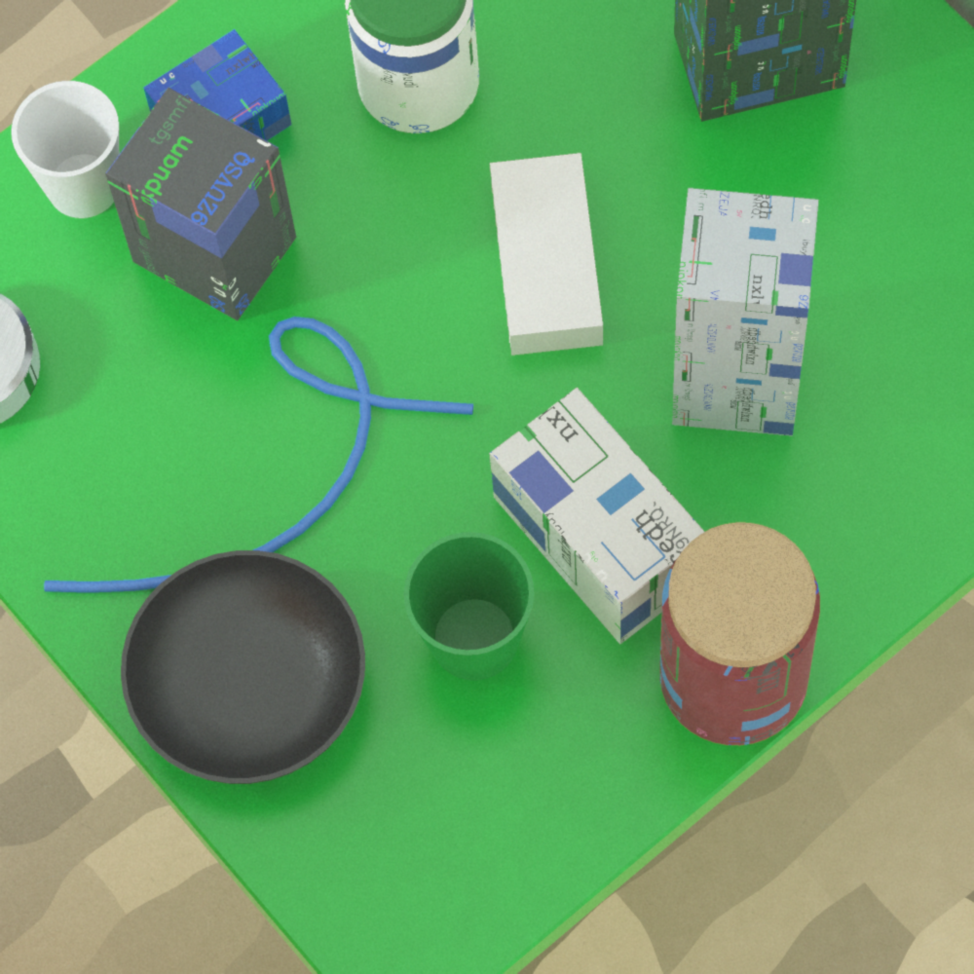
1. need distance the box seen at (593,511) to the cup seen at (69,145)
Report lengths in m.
Roughly 0.4 meters.
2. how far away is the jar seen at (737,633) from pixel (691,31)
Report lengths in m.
Somewhere around 0.4 meters.
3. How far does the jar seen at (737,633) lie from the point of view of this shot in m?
About 1.9 meters from the camera.
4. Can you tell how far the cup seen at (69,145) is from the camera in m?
The camera is 2.1 meters from the cup seen at (69,145).
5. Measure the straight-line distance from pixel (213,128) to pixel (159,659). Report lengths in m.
Roughly 0.3 meters.
